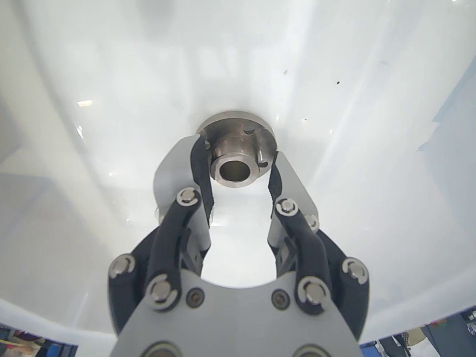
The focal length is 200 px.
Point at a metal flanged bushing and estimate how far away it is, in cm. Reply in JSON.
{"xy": [235, 154], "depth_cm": 11.9}
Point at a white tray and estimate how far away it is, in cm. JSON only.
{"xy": [353, 59], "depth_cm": 10.2}
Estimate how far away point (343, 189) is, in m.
0.168
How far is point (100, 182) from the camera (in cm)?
16.4
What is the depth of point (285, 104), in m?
0.119
